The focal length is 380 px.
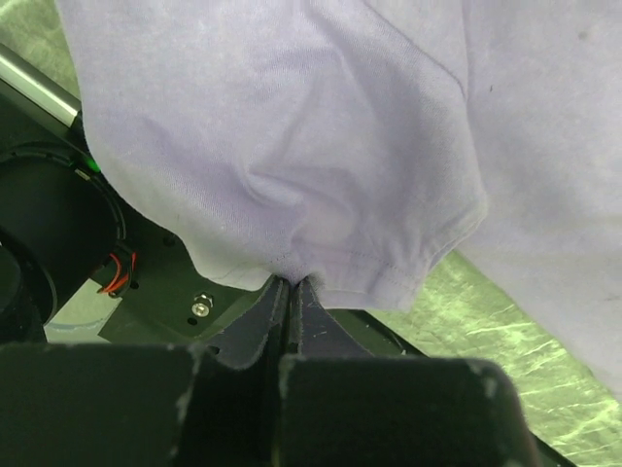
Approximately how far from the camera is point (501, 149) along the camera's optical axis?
0.175 meters

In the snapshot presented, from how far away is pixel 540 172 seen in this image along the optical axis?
0.179m

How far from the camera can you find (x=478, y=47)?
15.4cm

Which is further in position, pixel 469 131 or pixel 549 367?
pixel 549 367

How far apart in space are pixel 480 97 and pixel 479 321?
0.435 feet

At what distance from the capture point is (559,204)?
18.7 cm

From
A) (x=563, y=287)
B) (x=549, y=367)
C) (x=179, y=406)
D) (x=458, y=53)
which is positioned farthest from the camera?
(x=549, y=367)

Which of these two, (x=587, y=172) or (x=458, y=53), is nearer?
(x=458, y=53)

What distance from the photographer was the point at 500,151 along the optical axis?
175mm

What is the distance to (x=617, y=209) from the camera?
18.4cm

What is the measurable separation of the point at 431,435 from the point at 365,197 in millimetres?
153

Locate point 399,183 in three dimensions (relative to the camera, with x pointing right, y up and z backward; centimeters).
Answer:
(4.2, 2.4, -17.7)

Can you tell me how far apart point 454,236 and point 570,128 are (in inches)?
2.70

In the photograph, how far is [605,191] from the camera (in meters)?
0.180

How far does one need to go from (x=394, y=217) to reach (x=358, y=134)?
0.042 m

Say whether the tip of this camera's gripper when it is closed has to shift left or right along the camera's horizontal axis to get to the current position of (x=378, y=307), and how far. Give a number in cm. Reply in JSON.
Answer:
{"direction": "right", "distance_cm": 4.2}

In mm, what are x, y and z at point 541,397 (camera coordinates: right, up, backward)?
(161, -112, -261)

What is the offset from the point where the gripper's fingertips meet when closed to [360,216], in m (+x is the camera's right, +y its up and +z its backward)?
(0.030, 0.027, -0.030)

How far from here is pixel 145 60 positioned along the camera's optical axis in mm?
159

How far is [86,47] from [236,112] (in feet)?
0.220

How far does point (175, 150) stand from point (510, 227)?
0.167 meters

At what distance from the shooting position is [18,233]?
0.450 ft

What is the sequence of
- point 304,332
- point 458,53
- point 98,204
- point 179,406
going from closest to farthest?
point 179,406
point 304,332
point 458,53
point 98,204

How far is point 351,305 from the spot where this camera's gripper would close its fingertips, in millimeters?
56

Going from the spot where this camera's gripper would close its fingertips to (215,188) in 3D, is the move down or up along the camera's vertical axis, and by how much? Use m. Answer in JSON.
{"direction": "up", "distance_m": 0.038}

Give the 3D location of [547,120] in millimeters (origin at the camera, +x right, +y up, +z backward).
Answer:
(105, 51, -167)

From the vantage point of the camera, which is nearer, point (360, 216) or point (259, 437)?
point (259, 437)
